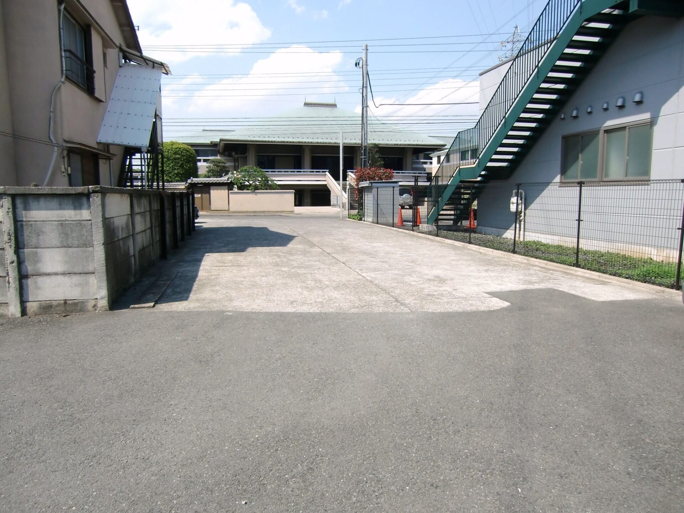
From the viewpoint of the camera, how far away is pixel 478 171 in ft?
51.4

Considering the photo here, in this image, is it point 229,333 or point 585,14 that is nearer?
point 229,333

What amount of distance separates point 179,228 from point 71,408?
1237cm

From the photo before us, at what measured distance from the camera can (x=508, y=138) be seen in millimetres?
14773

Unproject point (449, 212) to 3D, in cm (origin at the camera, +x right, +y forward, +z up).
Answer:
(433, 2061, 180)

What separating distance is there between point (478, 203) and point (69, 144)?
12937 millimetres

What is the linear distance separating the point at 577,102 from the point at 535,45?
1894mm

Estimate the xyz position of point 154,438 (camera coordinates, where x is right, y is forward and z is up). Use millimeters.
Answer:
(-1353, 3666, -1307)

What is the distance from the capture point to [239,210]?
38.8 meters

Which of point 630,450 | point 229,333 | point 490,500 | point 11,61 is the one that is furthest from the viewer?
point 11,61

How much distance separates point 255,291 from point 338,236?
32.3 ft

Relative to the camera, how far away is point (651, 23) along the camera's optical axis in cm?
1131

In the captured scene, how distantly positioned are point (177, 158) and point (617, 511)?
47648mm

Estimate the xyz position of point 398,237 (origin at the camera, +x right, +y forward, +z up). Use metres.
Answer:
(1.99, 17.81, 0.67)

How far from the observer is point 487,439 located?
362 centimetres

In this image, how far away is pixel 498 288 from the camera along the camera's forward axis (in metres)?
8.94

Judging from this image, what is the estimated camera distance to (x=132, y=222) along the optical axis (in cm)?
898

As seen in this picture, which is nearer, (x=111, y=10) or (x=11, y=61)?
(x=11, y=61)

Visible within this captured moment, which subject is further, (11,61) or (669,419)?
(11,61)

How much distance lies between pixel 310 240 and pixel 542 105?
812 cm

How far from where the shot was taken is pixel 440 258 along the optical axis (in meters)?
12.5

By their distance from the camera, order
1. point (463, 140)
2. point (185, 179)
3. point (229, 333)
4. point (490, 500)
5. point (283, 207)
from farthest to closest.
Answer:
point (185, 179), point (283, 207), point (463, 140), point (229, 333), point (490, 500)

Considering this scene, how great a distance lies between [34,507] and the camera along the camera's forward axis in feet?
9.51
